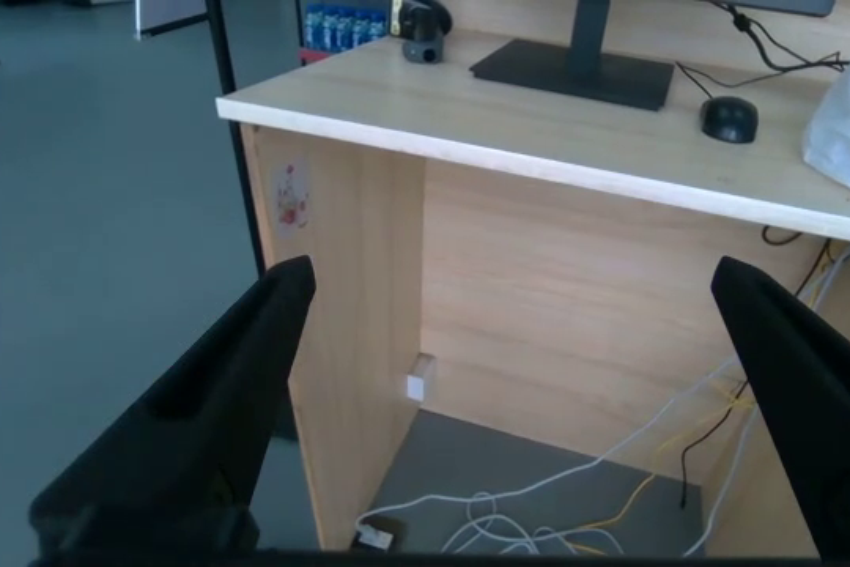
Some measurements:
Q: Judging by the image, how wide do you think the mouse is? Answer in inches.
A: About 2 inches.
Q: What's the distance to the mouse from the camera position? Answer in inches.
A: 20 inches from the camera.
